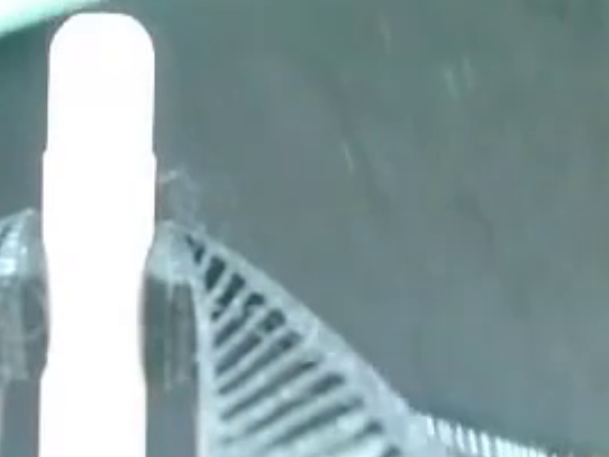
Is the spot at [271, 226] more remote from the camera than the spot at [269, 353]? Answer yes or no. Yes
If I'm looking through this camera, how far away is the spot at [219, 10]? Use a full sentence. The camera sees the spot at [219, 10] at a depth of 10.5 inches.
Length of the straight line joining the spot at [521, 82] and the spot at [555, 335]? Use a full sentence. In the real scene, the spot at [521, 82] and the spot at [555, 335] are separated by 2.4 inches, point to point.
Distance of the spot at [582, 208] from the lens? Use a full sentence. From the lens, the spot at [582, 208] is about 10.2 inches away.
How far is the spot at [489, 19] from where the picture was taken? Use a full sentence. From the lens, the spot at [489, 19] is about 10.3 inches away.
Give me the depth of the spot at [521, 82]. Use a full sentence. From the viewpoint of this photo, the spot at [521, 82] is 10.3 inches away.
